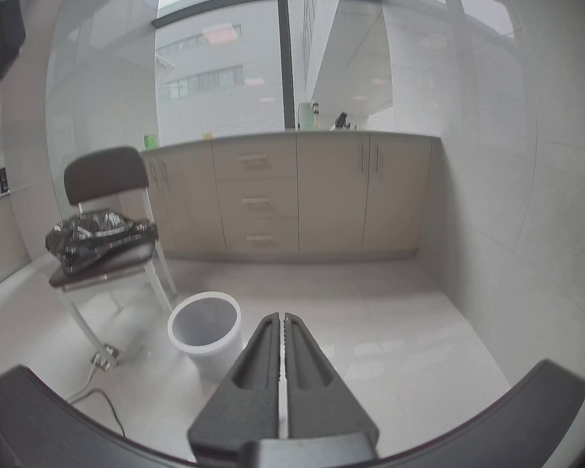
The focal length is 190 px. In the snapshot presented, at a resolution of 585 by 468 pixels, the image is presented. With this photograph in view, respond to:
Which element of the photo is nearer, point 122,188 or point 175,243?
point 122,188

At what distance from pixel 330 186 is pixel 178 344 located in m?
0.92

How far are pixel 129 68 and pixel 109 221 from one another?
1.36 metres

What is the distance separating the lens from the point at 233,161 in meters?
0.92

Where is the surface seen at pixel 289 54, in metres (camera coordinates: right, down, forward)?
(-0.003, -1.257, 1.003)

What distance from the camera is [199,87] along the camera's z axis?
1.32 meters

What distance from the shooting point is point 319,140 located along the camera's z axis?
865 millimetres

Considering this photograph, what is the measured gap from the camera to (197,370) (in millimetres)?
579

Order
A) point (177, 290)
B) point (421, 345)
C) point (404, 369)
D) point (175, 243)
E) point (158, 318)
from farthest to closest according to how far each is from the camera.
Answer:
point (175, 243), point (177, 290), point (158, 318), point (421, 345), point (404, 369)

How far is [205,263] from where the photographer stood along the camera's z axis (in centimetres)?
125.2

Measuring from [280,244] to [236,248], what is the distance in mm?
279

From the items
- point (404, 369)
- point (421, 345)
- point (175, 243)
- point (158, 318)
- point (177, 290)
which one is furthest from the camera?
point (175, 243)

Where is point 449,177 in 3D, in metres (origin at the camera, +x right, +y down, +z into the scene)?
(0.810, -0.267, 0.798)

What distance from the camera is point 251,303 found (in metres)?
0.93

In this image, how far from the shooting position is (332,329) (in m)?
0.78

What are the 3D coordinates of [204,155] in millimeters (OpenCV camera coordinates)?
(-473, -420, 907)

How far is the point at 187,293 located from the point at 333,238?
0.89 meters

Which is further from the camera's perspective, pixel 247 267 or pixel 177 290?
pixel 247 267

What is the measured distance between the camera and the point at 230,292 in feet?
3.27

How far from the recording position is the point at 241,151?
0.90m

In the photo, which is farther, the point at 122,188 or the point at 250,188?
the point at 250,188

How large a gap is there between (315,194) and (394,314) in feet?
2.34

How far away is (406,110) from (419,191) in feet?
2.06
